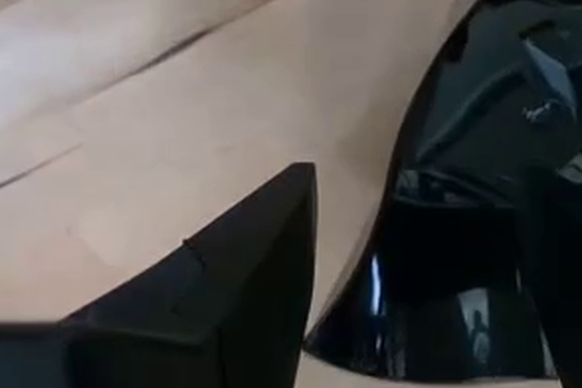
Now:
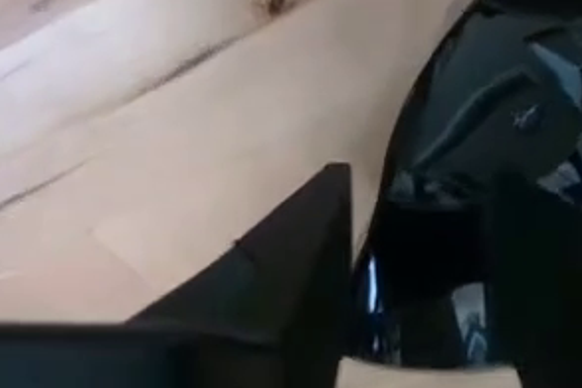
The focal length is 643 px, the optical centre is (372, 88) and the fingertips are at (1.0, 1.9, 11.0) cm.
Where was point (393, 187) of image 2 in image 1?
[397, 184]
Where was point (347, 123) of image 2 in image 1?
[343, 115]
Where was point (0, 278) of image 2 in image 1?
out of view
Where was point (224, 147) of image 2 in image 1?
[212, 140]
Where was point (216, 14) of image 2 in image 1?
out of view
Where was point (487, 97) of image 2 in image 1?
[496, 89]
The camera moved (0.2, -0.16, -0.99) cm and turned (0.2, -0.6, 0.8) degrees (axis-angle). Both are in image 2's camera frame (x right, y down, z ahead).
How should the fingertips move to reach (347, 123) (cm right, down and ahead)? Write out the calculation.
Same point in image 1: (343, 115)
Lens distortion: small
With the camera's turn undone = (343, 115) rotated by (-0.2, 0.6, -0.8) degrees = (350, 118)
Parallax in y = 118 - 123 = -5 px, too small to triangulate
Depth by eye ~ 13.4 cm
Right of the camera = (x - centre x) * depth / focal length = (347 - 372) * 13.4 / 643 = -0.5 cm
Down from the camera = (y - centre y) * depth / focal length = (123 - 88) * 13.4 / 643 = 0.7 cm
From the fingertips = (right, down, depth) - fingertips = (-0.5, 0.7, 13.4) - (1.0, 1.9, 11.0) = (-1.5, -1.2, 2.4) cm
Between the fingers? no
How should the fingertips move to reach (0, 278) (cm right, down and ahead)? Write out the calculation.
Same point in image 1: out of view, so can't triangulate
Depth by eye ~ 14.0 cm
Right of the camera = (x - centre x) * depth / focal length = (0 - 372) * 14.0 / 643 = -8.1 cm
Down from the camera = (y - centre y) * depth / focal length = (278 - 88) * 14.0 / 643 = 4.1 cm
From the fingertips = (right, down, depth) - fingertips = (-8.1, 4.1, 14.0) - (1.0, 1.9, 11.0) = (-9.1, 2.2, 3.0) cm
Between the fingers? no
